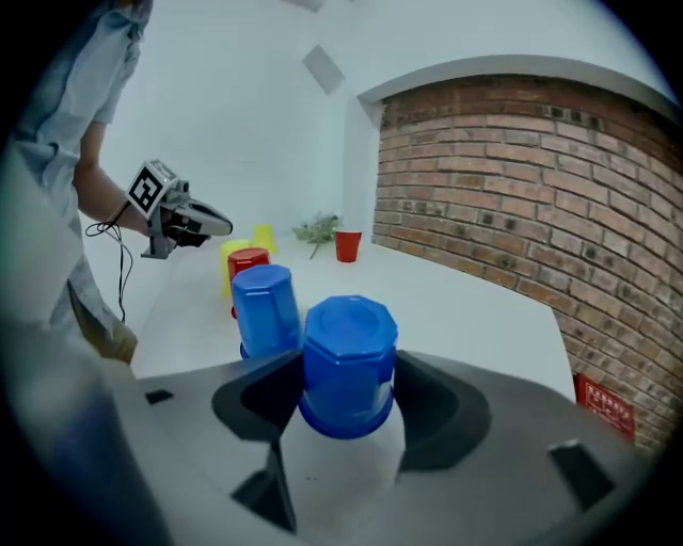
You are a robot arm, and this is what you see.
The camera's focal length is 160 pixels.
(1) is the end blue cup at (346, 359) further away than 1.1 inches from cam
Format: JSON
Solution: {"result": true}
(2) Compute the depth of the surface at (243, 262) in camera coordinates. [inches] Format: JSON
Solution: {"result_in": 6.1}
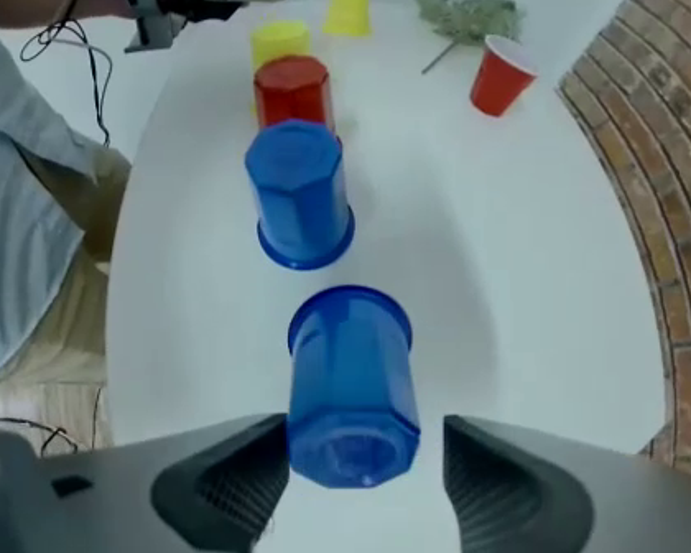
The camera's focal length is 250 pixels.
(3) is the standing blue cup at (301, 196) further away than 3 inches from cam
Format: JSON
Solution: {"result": true}
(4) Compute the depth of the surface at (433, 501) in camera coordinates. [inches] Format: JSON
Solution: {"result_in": 5.3}
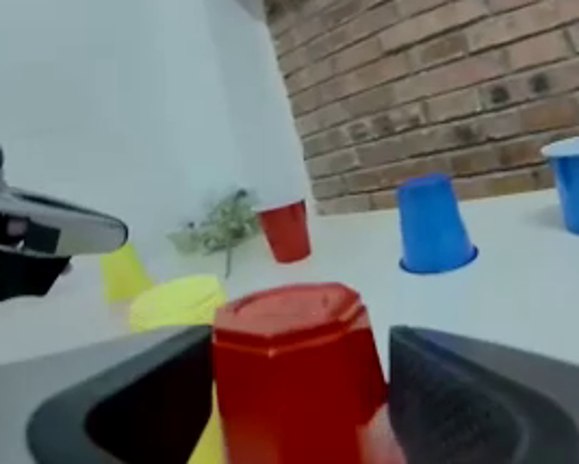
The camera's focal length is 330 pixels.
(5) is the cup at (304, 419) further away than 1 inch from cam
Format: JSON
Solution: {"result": true}
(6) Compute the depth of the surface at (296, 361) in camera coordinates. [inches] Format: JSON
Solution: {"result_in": 3.3}
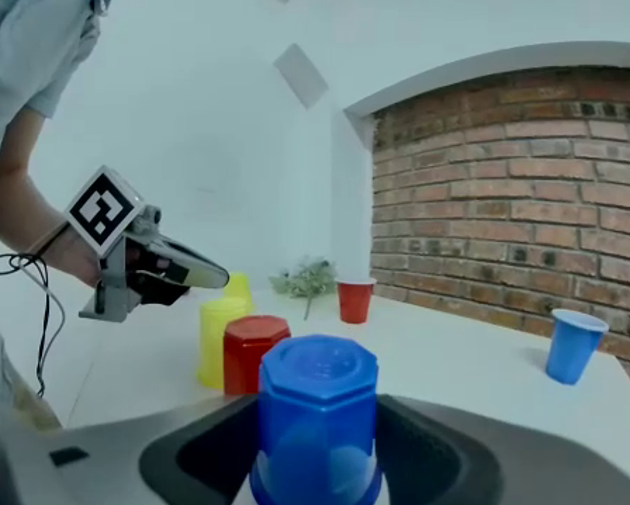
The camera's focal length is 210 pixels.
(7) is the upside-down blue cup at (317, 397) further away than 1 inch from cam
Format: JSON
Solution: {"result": true}
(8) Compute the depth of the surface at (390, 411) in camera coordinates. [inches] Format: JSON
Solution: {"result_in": 2.5}
